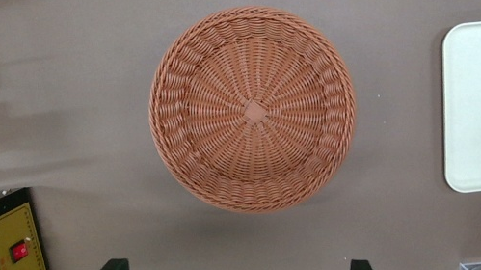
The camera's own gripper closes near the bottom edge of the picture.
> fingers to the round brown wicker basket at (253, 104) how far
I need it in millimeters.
Approximately 426 mm
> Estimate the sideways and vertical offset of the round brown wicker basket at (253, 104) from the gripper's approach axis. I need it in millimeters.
Left by 11 mm, up by 46 mm
